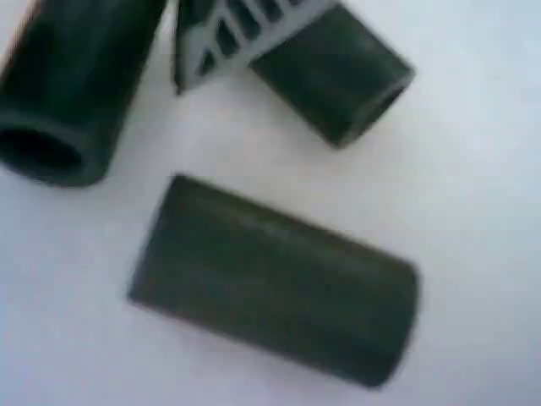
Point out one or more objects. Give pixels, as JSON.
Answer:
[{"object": "dark cylindrical sleeves", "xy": [271, 279]}]

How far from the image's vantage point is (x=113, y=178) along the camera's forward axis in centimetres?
16.7
